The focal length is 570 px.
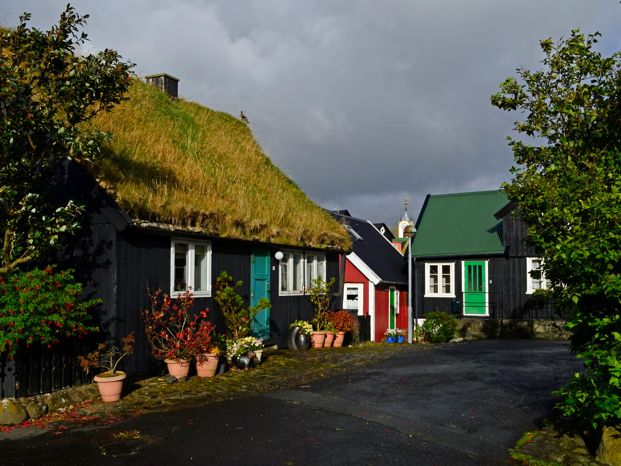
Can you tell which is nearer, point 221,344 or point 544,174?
point 544,174

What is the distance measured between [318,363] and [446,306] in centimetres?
1421

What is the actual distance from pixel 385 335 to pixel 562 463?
17.6m

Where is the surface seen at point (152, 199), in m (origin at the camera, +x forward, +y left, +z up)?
(11.74, 3.29, 0.70)

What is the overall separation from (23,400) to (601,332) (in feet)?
26.1

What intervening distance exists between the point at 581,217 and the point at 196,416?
5.86 meters

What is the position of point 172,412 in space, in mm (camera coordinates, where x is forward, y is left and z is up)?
(8618, 2104, -2739)

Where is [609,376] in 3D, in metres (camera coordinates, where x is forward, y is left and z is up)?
(6.30, -3.29, -1.58)

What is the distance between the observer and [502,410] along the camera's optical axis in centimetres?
897

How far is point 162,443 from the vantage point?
6.93m

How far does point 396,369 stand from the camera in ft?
42.6

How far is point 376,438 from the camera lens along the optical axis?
23.6 ft

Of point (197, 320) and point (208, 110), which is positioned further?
point (208, 110)

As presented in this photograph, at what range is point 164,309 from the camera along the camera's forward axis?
1174 centimetres

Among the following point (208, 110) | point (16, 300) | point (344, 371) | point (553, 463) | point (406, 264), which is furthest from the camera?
point (406, 264)

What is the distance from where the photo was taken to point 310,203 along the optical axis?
20.5m

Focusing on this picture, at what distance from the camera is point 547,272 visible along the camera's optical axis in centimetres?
721

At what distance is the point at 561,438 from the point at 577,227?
9.63ft

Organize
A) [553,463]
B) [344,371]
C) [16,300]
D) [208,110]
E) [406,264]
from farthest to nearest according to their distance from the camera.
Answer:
[406,264] > [208,110] > [344,371] > [16,300] > [553,463]

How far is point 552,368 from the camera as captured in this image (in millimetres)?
13099

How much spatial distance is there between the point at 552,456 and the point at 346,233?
13.2 m

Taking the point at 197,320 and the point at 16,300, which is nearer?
the point at 16,300

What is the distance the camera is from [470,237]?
89.0ft
